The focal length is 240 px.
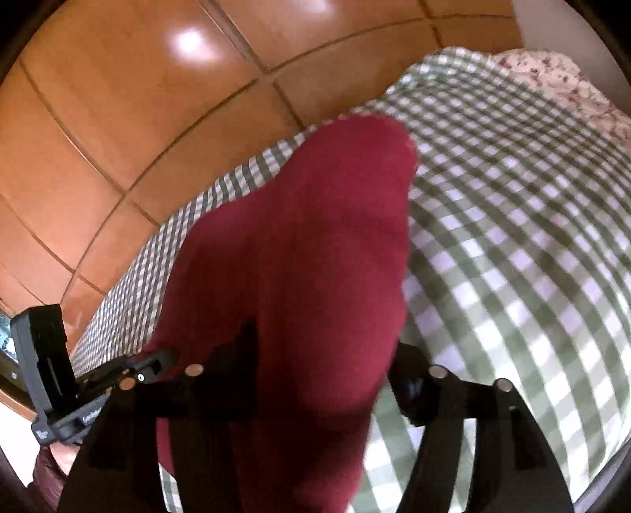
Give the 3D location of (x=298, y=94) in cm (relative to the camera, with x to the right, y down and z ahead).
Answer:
(-3.5, -34.8, 40.5)

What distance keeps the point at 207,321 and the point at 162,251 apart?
1.144 feet

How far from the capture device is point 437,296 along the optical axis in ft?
0.449

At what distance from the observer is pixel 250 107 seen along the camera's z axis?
40.5 cm

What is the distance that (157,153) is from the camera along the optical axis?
41.5cm

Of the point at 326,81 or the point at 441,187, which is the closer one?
the point at 441,187

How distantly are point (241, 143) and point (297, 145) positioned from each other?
0.598 feet

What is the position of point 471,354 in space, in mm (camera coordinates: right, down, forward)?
(89, 51, 111)

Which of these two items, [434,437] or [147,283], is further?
[147,283]

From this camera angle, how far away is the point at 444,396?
6.4 cm

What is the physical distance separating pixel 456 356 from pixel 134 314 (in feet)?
1.578

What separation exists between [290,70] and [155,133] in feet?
1.033

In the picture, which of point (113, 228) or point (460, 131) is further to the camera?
point (113, 228)

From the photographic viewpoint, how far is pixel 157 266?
0.379m

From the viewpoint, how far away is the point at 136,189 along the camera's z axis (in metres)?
0.450

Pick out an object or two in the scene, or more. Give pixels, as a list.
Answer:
- flowered sheet (571, 79)
- red cloth (299, 257)

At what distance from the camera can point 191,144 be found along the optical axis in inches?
16.70

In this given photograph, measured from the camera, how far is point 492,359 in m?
0.104
